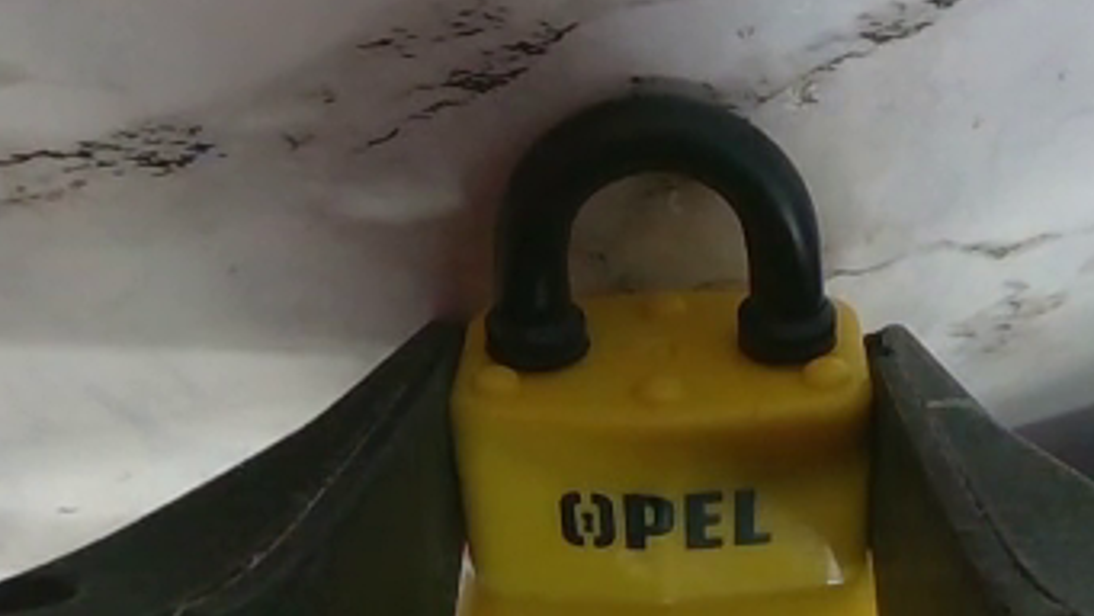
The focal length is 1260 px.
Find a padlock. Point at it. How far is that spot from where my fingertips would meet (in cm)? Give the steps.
Where the fingertips would meet: at (670, 341), depth: about 14.9 cm
Padlock: at (662, 447), depth: about 12.5 cm
Ahead = object depth - fingertip depth = 12.5 - 14.9 = -2.4 cm
Right of the fingertips: about 0.0 cm
Down from the fingertips: about 0.8 cm
Distance = sqrt(ahead^2 + right^2 + down^2) = sqrt((-2.4)^2 + 0.0^2 + 0.8^2) = 2.5 cm
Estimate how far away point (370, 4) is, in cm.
11.0
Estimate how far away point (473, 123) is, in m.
0.124
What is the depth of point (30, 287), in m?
0.127
